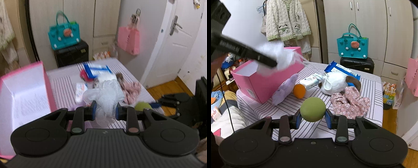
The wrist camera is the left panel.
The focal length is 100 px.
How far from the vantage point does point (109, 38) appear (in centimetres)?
125.4

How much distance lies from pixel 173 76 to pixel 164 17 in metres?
1.18

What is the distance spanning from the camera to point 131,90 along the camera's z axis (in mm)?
321

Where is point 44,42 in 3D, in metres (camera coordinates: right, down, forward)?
(-0.639, -0.400, 0.841)

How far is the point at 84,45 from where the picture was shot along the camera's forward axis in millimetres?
920

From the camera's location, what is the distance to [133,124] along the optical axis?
0.225 ft

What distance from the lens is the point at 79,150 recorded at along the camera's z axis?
39mm

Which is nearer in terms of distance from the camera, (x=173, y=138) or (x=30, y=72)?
(x=173, y=138)

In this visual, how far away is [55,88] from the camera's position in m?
0.35

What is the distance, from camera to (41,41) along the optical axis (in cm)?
80.5

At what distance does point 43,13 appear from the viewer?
24.35 inches

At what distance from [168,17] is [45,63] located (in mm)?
1378

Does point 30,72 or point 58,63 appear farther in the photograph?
point 58,63

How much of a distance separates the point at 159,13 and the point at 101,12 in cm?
65.6

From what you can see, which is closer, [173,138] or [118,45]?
[173,138]

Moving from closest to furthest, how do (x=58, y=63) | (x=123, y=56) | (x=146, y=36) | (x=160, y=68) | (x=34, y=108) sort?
(x=34, y=108), (x=146, y=36), (x=58, y=63), (x=160, y=68), (x=123, y=56)

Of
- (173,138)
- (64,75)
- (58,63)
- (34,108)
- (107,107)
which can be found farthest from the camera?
(58,63)

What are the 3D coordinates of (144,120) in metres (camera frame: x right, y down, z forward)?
(0.039, 0.040, 0.082)

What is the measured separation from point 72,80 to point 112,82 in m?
0.27

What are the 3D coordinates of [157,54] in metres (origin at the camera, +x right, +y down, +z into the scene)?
(0.531, -0.257, 0.842)

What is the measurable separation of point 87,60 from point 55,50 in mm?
373

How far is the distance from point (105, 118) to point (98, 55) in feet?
4.18

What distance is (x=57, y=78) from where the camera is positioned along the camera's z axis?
388 millimetres
